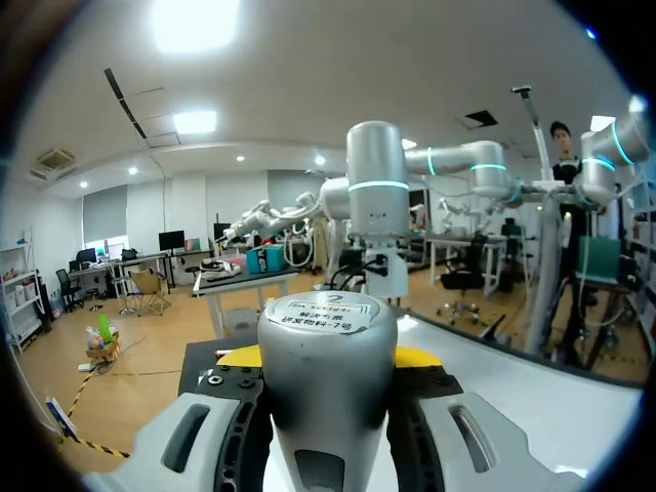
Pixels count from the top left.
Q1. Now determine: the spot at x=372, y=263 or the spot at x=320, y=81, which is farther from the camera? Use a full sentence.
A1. Out of the spot at x=372, y=263 and the spot at x=320, y=81, the one further from the camera is the spot at x=320, y=81.

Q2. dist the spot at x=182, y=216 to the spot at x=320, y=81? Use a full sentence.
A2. In the real scene, the spot at x=182, y=216 and the spot at x=320, y=81 are separated by 3.87 m, point to point.

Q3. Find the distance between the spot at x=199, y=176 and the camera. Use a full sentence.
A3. Along the camera's viewing axis, the spot at x=199, y=176 is 3.93 m out.

